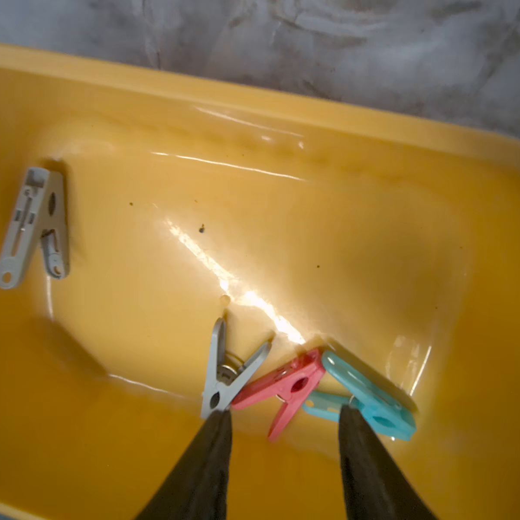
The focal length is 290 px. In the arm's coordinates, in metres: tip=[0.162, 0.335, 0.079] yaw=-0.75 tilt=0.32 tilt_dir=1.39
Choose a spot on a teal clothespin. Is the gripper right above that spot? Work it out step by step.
Teal clothespin: pixel (372, 401)
Where the gripper would land: (308, 339)
Offset right in the image ≈ 0.032 m
Offset up in the image ≈ -0.023 m
Image right, in the arm's axes = (cos(yaw), sin(yaw)) = (cos(-0.75), sin(-0.75)) = (0.732, -0.682)
Image up, in the arm's axes = (-sin(yaw), cos(yaw)) = (0.682, 0.732)
Move = offset right * image right + offset up * image up = 0.032 * (0.732, -0.682) + (-0.023) * (0.682, 0.732) = (0.008, -0.039) m
Target = tip + move = (0.162, 0.335) + (0.008, -0.039) = (0.170, 0.296) m
Distance to move = sqrt(0.008^2 + (-0.039)^2) = 0.040 m
Lined up (within 0.02 m)? 0.040 >= 0.02, so no
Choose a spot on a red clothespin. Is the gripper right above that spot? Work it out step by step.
Red clothespin: pixel (284, 382)
Where the gripper would land: (308, 339)
Offset right in the image ≈ -0.011 m
Offset up in the image ≈ -0.018 m
Image right, in the arm's axes = (cos(yaw), sin(yaw)) = (cos(-0.75), sin(-0.75)) = (0.732, -0.682)
Image up, in the arm's axes = (-sin(yaw), cos(yaw)) = (0.682, 0.732)
Move = offset right * image right + offset up * image up = -0.011 * (0.732, -0.682) + (-0.018) * (0.682, 0.732) = (-0.020, -0.006) m
Target = tip + move = (0.162, 0.335) + (-0.020, -0.006) = (0.142, 0.329) m
Distance to move = sqrt((-0.020)^2 + (-0.006)^2) = 0.021 m
Lined up (within 0.02 m)? 0.021 >= 0.02, so no
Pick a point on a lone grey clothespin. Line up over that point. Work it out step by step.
Lone grey clothespin: pixel (31, 228)
Where the gripper would land: (308, 339)
Offset right in the image ≈ -0.130 m
Offset up in the image ≈ 0.053 m
Image right, in the arm's axes = (cos(yaw), sin(yaw)) = (cos(-0.75), sin(-0.75)) = (0.732, -0.682)
Image up, in the arm's axes = (-sin(yaw), cos(yaw)) = (0.682, 0.732)
Move = offset right * image right + offset up * image up = -0.130 * (0.732, -0.682) + 0.053 * (0.682, 0.732) = (-0.059, 0.127) m
Target = tip + move = (0.162, 0.335) + (-0.059, 0.127) = (0.103, 0.462) m
Distance to move = sqrt((-0.059)^2 + 0.127^2) = 0.140 m
Already lined up (within 0.02 m)? 0.140 >= 0.02, so no
